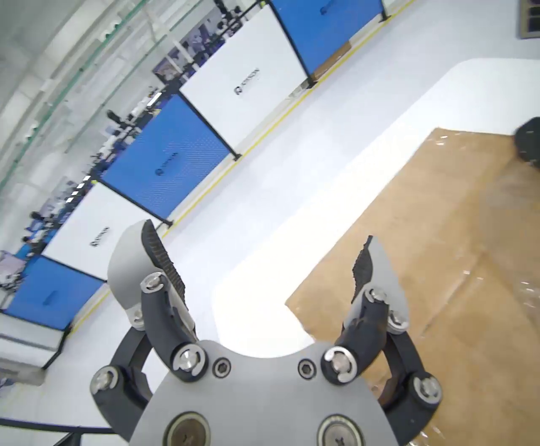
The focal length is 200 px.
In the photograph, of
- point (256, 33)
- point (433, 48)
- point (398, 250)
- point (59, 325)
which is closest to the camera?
point (398, 250)

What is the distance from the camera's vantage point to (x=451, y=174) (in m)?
0.208

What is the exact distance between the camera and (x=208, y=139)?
2.628 m

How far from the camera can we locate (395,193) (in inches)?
9.20

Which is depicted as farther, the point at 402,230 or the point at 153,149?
the point at 153,149

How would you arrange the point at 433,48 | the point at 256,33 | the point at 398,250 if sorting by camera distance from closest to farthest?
the point at 398,250, the point at 433,48, the point at 256,33

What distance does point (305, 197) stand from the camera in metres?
1.642

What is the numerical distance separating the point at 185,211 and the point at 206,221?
704 millimetres

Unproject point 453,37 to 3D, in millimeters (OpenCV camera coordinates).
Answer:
(1788, -1779, 1624)

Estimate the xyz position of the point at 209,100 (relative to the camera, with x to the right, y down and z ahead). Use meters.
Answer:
(-0.642, -1.547, 2.412)

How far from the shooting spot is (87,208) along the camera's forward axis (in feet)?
8.124

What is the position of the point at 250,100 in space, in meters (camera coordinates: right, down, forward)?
(-0.148, -1.655, 2.582)

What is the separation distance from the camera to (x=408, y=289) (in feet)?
0.584

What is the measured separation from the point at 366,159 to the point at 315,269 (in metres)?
0.393

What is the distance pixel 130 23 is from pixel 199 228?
6.461m

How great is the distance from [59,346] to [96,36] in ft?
23.382

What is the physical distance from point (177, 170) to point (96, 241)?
1505 millimetres

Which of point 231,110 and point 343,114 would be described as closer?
point 343,114

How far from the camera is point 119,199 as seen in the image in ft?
8.448

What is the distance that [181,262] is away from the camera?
87.89 inches

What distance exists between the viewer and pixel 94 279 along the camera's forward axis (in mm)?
2970

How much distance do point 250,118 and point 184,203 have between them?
1515 millimetres

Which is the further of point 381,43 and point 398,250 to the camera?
point 381,43
